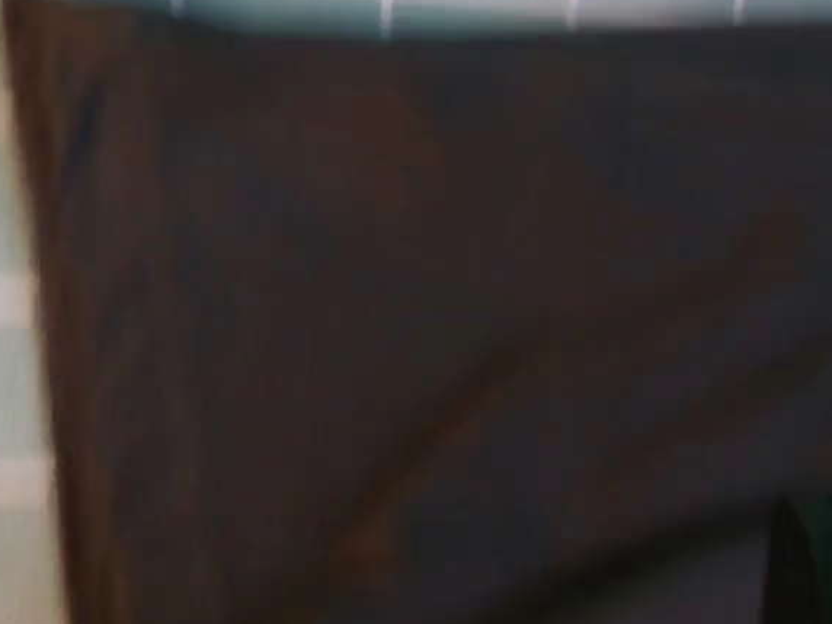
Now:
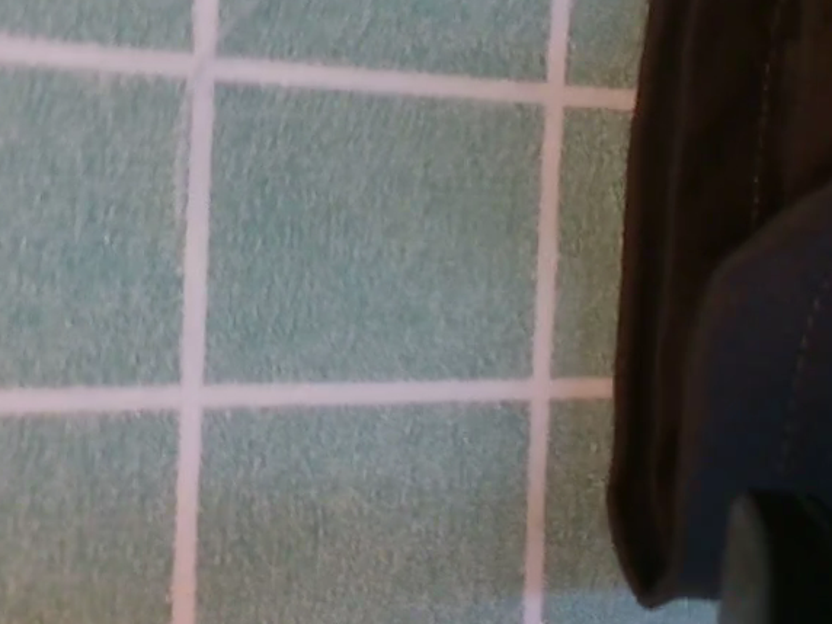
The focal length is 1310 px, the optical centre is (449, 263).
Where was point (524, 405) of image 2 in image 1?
out of view
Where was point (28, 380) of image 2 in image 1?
out of view
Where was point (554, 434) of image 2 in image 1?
out of view
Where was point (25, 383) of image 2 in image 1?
out of view
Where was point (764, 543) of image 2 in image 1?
on the gripper
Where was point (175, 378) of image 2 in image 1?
out of view
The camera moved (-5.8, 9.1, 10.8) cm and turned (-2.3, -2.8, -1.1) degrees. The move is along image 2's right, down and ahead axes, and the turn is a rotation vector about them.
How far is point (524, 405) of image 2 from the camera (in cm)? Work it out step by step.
Same point in image 1: out of view, so can't triangulate
Estimated depth ≈ 17.8 cm
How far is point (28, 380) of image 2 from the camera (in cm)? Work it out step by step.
Same point in image 1: out of view, so can't triangulate
Estimated depth ≈ 15.4 cm
